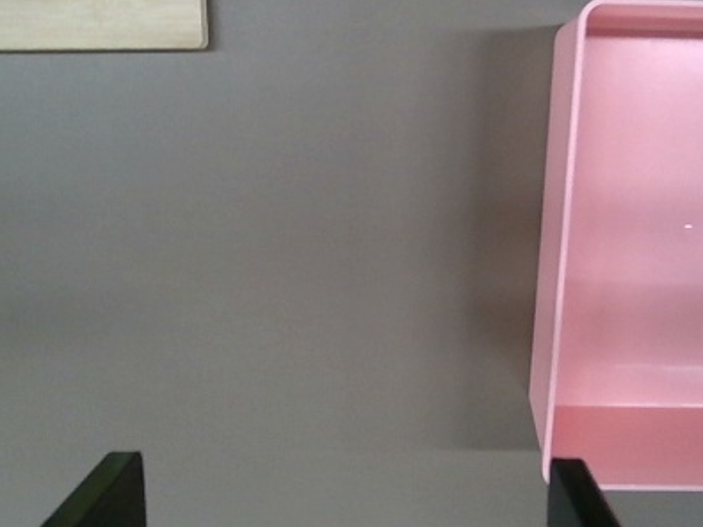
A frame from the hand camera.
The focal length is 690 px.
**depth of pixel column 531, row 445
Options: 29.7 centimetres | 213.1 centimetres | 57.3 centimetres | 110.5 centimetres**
57.3 centimetres

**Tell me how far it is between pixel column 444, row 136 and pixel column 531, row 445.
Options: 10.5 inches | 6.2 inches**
10.5 inches

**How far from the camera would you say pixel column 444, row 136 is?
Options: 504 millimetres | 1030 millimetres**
504 millimetres

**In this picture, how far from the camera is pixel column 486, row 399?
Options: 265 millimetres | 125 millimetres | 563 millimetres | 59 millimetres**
563 millimetres

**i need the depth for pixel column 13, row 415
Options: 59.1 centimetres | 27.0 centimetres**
59.1 centimetres

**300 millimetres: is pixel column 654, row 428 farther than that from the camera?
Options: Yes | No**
Yes

